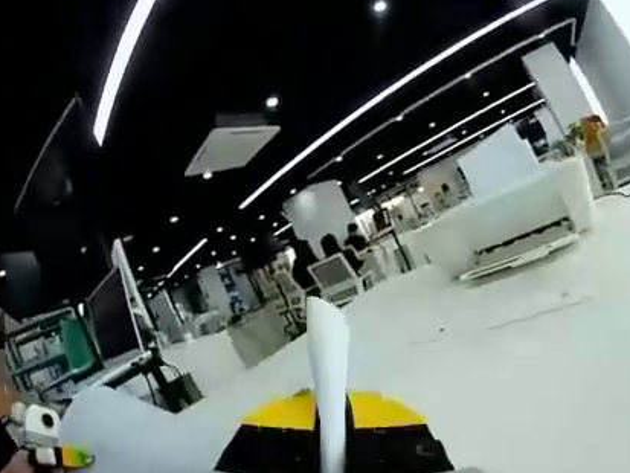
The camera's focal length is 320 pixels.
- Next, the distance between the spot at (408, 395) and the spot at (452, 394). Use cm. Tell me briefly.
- ~5.9 cm
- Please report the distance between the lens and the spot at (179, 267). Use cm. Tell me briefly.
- Close to 555.9 cm.
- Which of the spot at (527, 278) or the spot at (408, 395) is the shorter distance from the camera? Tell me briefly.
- the spot at (408, 395)
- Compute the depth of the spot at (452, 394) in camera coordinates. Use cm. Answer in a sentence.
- It's roughly 27.8 cm from the lens.
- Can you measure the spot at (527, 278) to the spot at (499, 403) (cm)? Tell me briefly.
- About 31.3 cm apart.
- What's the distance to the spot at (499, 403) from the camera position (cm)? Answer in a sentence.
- It's roughly 22.1 cm from the lens.
